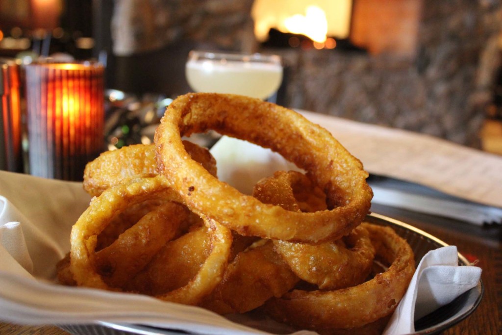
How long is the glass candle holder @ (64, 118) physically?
8.1 centimeters
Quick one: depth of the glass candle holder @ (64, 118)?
48.7 centimeters
